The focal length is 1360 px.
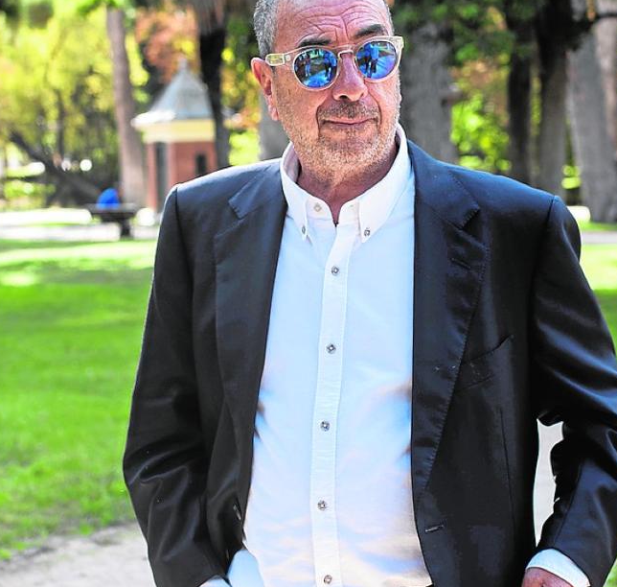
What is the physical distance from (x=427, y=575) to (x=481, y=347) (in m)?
0.41

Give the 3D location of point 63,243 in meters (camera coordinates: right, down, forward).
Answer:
(-6.02, -1.24, 33.57)

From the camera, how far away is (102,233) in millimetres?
37878

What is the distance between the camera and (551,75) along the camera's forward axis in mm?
19919

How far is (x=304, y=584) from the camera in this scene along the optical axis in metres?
2.41

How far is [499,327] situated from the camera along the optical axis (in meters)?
2.43

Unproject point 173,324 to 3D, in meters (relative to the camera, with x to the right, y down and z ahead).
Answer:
(-0.26, 0.06, 2.67)

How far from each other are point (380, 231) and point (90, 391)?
10.1 metres

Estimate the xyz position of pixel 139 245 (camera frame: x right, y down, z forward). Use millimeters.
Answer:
(-4028, -1152, 32458)

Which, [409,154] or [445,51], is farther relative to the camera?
[445,51]

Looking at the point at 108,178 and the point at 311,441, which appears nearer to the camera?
the point at 311,441

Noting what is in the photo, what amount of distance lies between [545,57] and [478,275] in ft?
59.0

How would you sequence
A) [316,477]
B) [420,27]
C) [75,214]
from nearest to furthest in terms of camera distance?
[316,477] → [420,27] → [75,214]

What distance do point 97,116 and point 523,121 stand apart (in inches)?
1722

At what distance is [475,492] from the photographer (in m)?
2.37

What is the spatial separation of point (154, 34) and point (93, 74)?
18.2 ft

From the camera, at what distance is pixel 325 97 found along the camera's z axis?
249 centimetres

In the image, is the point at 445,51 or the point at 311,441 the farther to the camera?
the point at 445,51

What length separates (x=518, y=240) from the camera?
2.47 meters

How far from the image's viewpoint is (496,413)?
7.87ft

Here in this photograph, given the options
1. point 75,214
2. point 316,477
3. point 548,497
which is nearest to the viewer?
point 316,477

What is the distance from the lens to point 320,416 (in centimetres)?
238

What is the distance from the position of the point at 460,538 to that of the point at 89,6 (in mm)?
25554
